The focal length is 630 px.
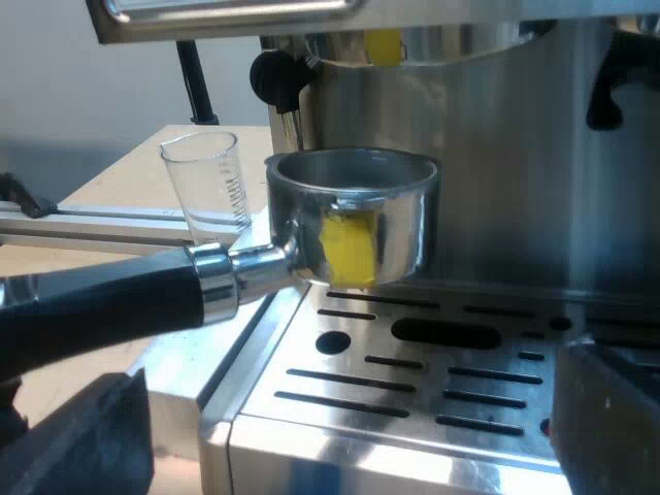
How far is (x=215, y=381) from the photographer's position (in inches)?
13.00

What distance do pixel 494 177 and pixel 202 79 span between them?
639 millimetres

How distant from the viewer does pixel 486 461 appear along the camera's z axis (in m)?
0.26

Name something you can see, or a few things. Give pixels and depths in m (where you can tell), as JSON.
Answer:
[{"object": "black knob", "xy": [270, 74], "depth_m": 0.312}, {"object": "espresso machine", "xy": [495, 155], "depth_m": 0.308}, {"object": "measuring glass", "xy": [206, 180]}, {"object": "metal holder", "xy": [351, 227], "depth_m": 0.193}]

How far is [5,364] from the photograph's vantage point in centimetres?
17.3

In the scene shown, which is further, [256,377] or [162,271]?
[256,377]

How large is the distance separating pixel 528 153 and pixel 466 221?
4.9cm

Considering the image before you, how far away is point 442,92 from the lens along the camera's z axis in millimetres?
298

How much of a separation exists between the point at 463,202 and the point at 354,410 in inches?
4.75

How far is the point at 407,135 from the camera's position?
0.32m

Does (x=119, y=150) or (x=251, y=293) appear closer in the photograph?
(x=251, y=293)

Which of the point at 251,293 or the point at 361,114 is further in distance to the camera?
the point at 361,114

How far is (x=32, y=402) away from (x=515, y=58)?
35.4 cm

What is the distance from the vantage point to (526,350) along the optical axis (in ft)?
1.01

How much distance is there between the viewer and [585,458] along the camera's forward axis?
9.5 cm

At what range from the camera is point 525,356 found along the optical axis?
0.31 m

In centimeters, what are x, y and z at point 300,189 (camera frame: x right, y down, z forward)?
(-1.2, -2.2, 19.5)

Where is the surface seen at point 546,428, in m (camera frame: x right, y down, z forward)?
(0.088, 0.072, 0.270)
